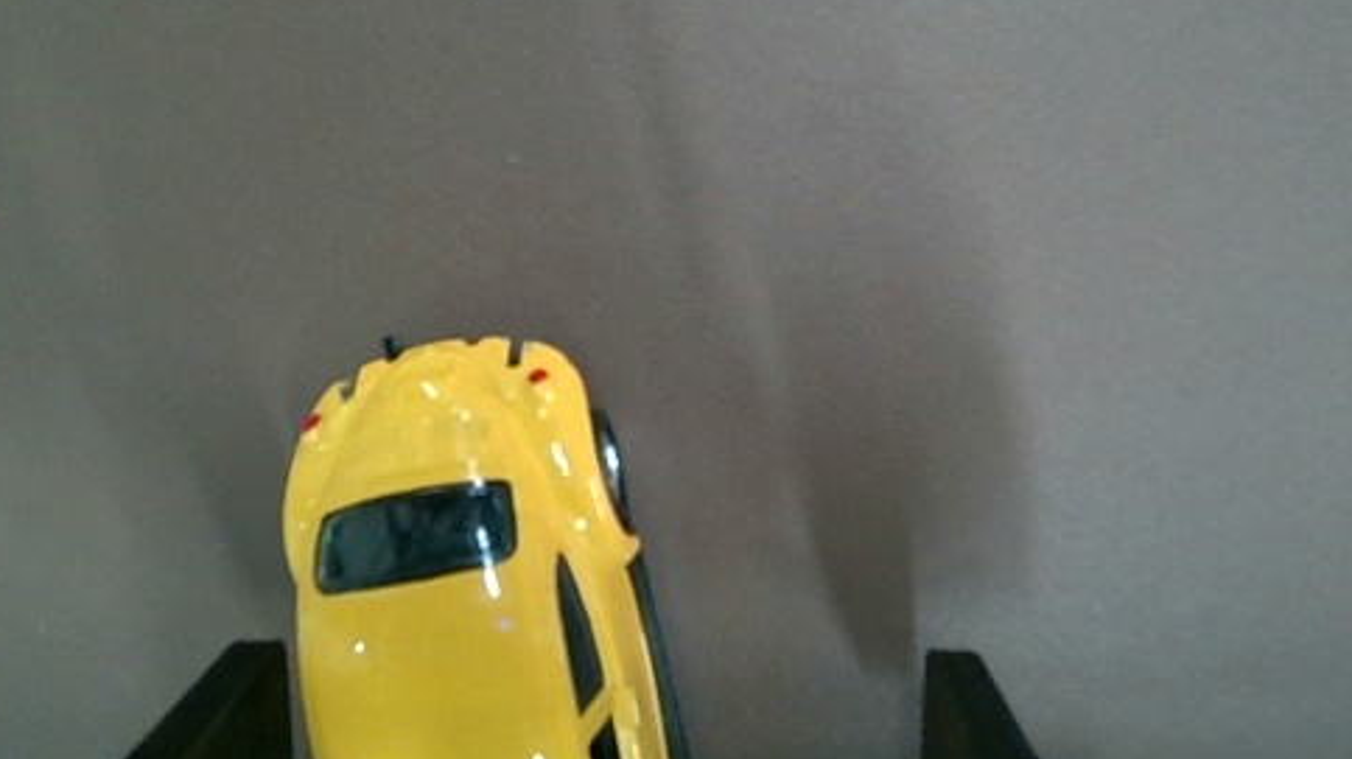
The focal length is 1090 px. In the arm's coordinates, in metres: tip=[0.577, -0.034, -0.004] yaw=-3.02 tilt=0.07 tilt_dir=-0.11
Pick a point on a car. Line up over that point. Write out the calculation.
Car: at (480, 653)
Spot straight below the gripper: (615, 673)
Error right in the picture ≈ -0.011 m
Error up in the picture ≈ 0.020 m
Picture right, in the arm's axes = (cos(yaw), sin(yaw)) = (cos(-3.02), sin(-3.02)) = (-0.993, -0.121)
Picture up, in the arm's axes = (-sin(yaw), cos(yaw)) = (0.121, -0.993)
Move = error right × picture right + error up × picture up = -0.011 × (-0.993, -0.121) + 0.020 × (0.121, -0.993) = (0.013, -0.019) m
Target = tip + move = (0.577, -0.034) + (0.013, -0.019) = (0.590, -0.053) m
Length of the move = √(0.013² + (-0.019)²) = 0.023 m
Lined up to begin with (within 0.02 m)? 0.023 ≥ 0.02, so no
